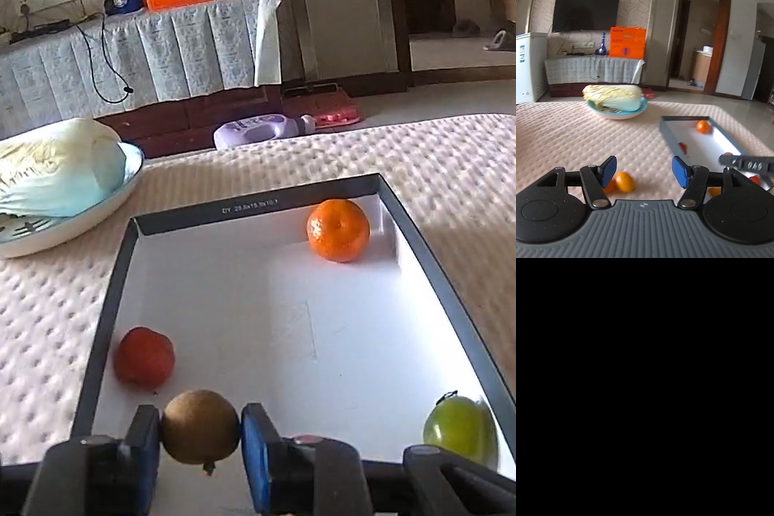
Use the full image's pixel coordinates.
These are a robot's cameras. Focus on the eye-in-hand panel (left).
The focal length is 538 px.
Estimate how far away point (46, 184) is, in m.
0.434
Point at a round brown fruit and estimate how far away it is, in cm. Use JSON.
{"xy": [199, 436], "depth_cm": 11.9}
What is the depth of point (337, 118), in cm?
174.3
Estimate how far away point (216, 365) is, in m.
0.282
